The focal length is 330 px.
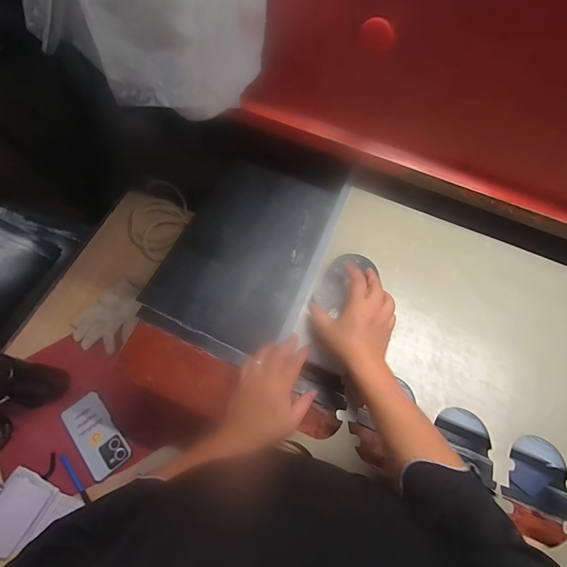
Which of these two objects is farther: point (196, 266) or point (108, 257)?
point (108, 257)

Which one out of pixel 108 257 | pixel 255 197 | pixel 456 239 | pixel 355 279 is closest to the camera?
pixel 355 279

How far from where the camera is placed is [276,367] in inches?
17.10

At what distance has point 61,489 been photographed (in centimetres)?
65.2

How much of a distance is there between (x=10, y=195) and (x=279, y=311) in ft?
4.204

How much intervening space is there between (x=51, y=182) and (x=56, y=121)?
23.4 centimetres

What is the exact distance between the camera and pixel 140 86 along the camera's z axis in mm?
347

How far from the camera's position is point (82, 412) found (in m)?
0.697

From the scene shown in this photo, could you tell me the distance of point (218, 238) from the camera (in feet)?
1.878

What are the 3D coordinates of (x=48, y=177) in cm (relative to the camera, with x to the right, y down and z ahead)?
(-91.8, -41.3, 128.0)

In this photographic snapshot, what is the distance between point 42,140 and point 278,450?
1.395 meters

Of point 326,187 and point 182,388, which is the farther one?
point 326,187

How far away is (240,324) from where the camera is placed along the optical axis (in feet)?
1.730

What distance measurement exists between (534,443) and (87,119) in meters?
1.596

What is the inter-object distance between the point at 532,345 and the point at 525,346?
0.012 meters

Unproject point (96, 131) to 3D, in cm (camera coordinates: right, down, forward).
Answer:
(-73.8, -59.9, 129.4)

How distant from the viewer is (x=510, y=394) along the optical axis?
1.518 ft

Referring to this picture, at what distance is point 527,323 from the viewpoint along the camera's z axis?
1.655 feet

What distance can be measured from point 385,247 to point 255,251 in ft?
0.713

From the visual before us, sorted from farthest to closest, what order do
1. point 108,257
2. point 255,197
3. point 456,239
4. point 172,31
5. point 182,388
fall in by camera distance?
point 108,257, point 255,197, point 456,239, point 182,388, point 172,31

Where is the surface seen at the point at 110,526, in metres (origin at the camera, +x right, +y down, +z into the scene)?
(-0.175, 0.246, 0.331)

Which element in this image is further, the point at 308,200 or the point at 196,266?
the point at 308,200

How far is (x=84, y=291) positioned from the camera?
80.6 cm
